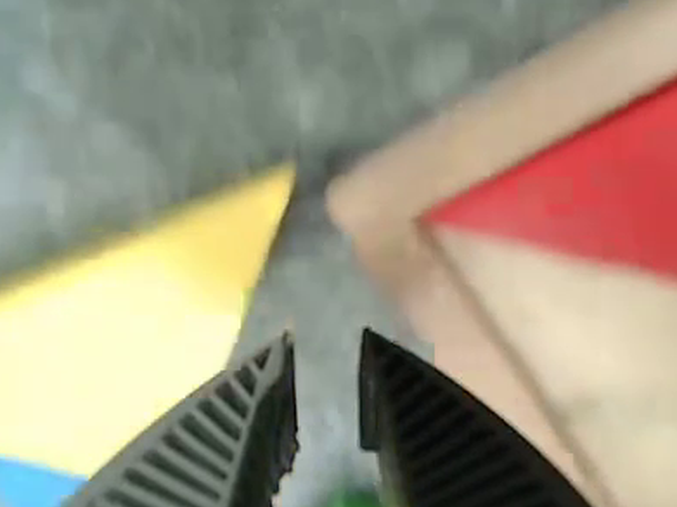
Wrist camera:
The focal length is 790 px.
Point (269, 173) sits 5 inches from the camera.
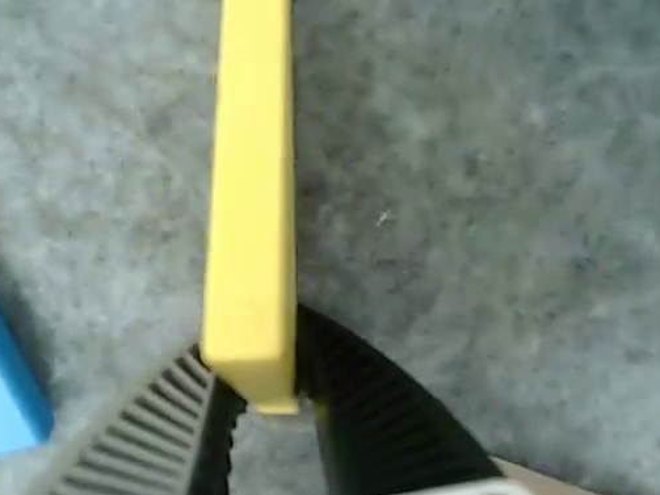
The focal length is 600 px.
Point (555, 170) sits 5 inches from the camera.
